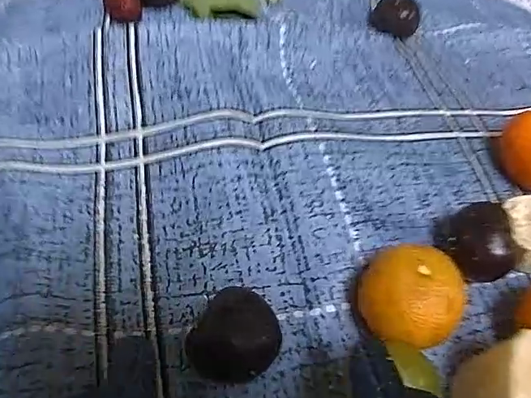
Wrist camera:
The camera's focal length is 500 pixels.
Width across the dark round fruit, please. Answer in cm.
About 2.8 cm.
